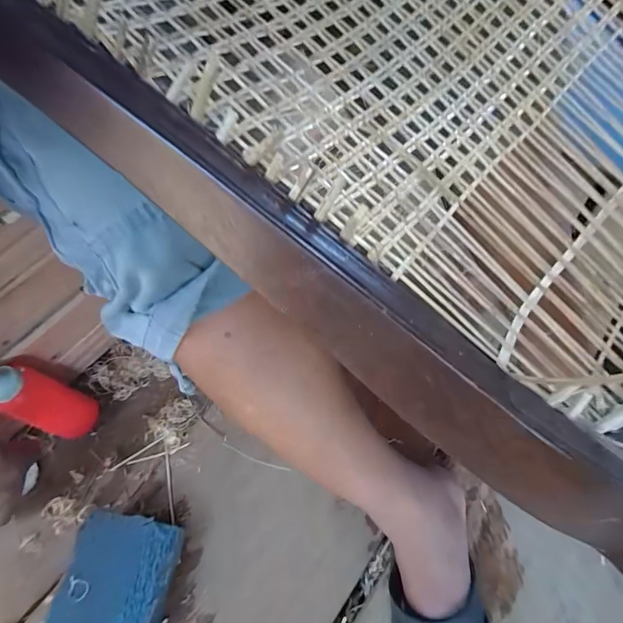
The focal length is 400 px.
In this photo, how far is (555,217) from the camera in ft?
0.79

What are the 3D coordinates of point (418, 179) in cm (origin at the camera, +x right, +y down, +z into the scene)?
(5.9, -7.2, 21.8)

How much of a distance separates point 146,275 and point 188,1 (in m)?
0.15

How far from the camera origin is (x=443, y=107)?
24.2 centimetres

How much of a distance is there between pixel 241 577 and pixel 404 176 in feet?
1.36

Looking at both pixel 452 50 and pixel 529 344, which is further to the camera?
pixel 452 50

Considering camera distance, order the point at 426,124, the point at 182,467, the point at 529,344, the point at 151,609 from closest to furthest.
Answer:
1. the point at 529,344
2. the point at 426,124
3. the point at 151,609
4. the point at 182,467

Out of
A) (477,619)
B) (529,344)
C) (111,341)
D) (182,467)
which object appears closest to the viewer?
(529,344)

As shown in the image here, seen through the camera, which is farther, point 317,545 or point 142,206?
point 317,545

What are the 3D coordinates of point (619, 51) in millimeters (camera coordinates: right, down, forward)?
(214, -181, 273)

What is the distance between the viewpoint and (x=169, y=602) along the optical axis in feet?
1.30

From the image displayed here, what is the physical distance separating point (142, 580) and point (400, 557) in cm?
24.0

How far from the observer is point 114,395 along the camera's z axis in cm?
53.3

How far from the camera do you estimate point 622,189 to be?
0.26m

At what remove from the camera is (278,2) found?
23.7 centimetres

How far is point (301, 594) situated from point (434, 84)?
1.498 ft

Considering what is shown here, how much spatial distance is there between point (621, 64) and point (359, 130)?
0.21 m

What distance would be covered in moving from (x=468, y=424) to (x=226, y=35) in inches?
9.01

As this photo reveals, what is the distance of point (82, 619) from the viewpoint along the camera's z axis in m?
0.36

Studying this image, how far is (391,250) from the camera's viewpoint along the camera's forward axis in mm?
188

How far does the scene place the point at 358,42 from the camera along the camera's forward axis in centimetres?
24.2

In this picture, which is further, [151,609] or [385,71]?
[151,609]

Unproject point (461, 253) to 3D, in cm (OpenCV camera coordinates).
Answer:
(7.9, -3.0, 20.7)
